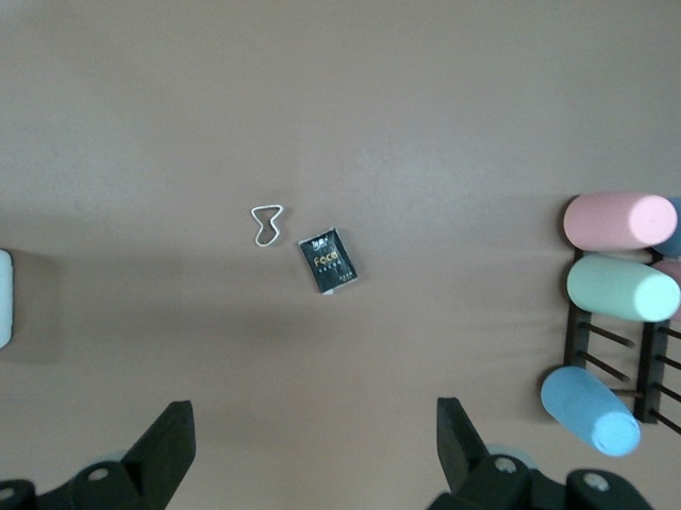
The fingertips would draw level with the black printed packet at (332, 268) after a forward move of 14.7 in.
